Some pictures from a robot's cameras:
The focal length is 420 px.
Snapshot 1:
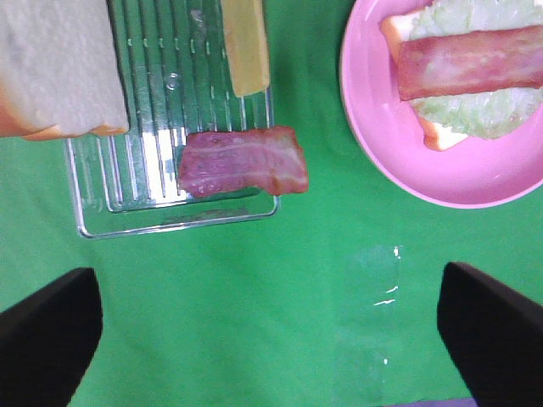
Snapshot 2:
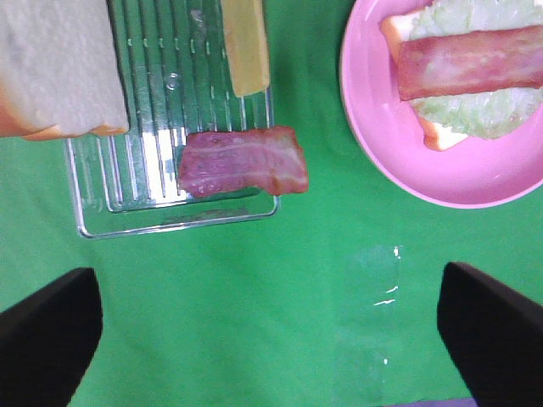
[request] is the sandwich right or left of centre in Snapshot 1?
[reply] right
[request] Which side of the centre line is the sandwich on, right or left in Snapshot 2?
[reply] right
